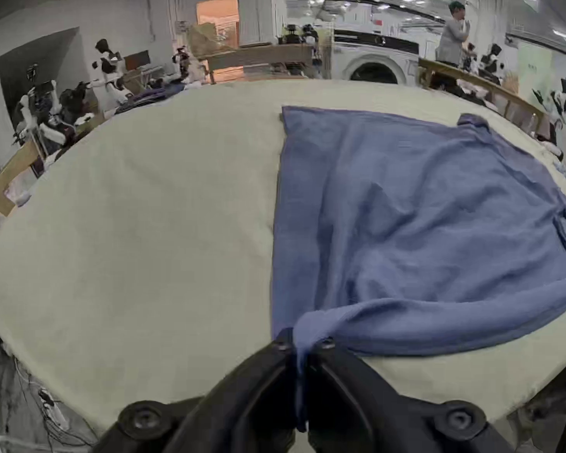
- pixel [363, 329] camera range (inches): 5
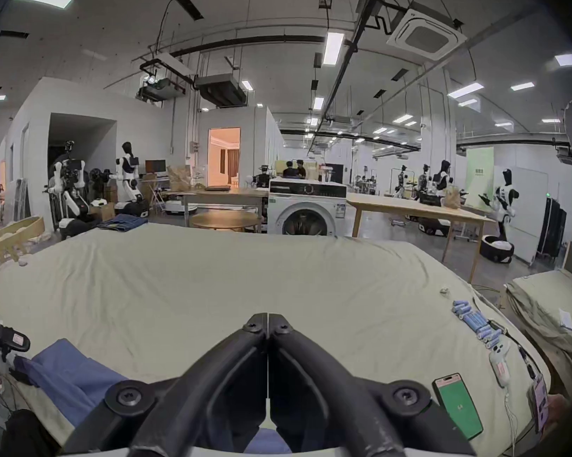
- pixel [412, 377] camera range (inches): 10
